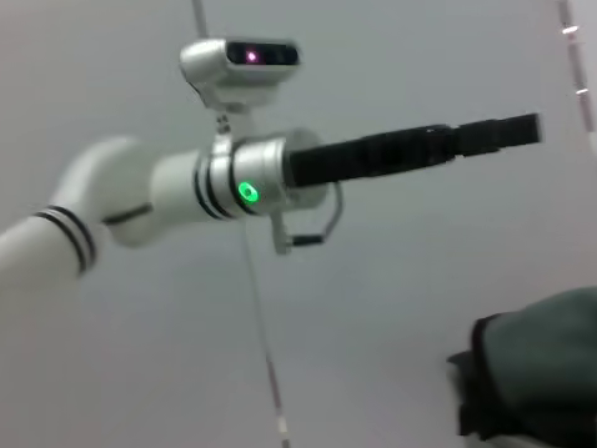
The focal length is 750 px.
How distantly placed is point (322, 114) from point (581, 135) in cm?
29.2

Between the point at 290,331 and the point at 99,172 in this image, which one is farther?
the point at 290,331

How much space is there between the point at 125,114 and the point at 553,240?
19.22 inches

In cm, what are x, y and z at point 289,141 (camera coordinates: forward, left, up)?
(52.7, 0.7, 5.8)

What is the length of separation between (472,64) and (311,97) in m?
0.185

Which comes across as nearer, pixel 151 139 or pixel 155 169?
pixel 155 169

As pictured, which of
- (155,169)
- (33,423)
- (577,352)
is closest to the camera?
(577,352)

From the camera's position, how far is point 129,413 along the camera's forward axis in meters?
0.793

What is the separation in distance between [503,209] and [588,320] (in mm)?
367

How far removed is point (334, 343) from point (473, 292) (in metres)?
0.164

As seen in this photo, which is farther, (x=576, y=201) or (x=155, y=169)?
(x=576, y=201)

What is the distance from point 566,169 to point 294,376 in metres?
0.379

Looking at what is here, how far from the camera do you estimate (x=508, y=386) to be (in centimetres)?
51.0

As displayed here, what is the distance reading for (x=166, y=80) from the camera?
80.7 centimetres

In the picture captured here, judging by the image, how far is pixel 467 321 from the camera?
32.80 inches

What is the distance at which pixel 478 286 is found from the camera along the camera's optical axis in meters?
0.835

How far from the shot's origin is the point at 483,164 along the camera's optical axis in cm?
84.0

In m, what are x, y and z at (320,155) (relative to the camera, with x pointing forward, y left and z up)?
(0.506, -0.015, 0.046)

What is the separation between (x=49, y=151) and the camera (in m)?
0.791

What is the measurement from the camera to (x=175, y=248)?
2.630ft

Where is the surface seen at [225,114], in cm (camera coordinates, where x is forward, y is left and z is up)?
(56.9, 5.5, 8.3)

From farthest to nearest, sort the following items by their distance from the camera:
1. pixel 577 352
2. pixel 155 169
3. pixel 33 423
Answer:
pixel 33 423 → pixel 155 169 → pixel 577 352

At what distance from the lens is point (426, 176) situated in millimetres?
832
